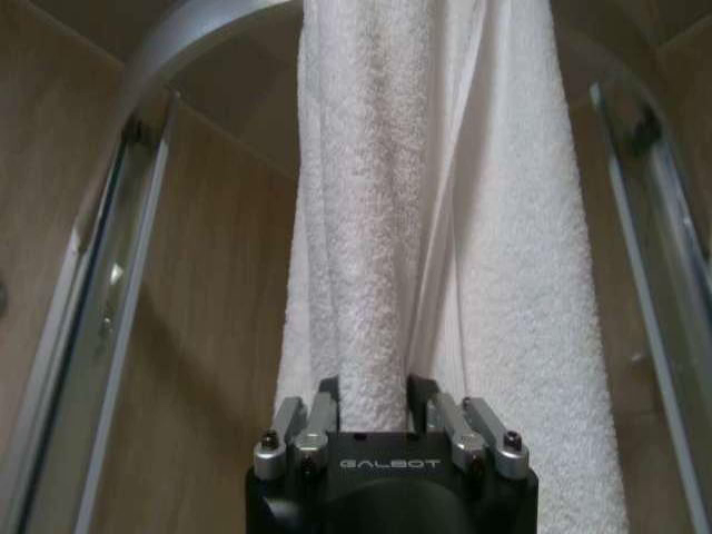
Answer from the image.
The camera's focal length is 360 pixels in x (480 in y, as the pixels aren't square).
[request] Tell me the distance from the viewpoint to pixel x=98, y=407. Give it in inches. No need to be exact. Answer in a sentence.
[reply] Measured from the camera, pixel x=98, y=407 is 14 inches away.
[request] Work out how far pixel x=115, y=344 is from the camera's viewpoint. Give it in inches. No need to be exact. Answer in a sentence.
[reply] Pixel x=115, y=344 sits 15 inches from the camera.
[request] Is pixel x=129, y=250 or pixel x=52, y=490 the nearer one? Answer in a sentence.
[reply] In the comparison between pixel x=129, y=250 and pixel x=52, y=490, the closer to the camera is pixel x=52, y=490.
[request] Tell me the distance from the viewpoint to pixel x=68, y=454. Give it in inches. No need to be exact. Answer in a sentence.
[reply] Looking through the camera, pixel x=68, y=454 is about 13 inches away.
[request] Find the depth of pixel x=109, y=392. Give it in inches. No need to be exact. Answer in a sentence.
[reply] The z-distance from the camera to pixel x=109, y=392 is 14 inches.
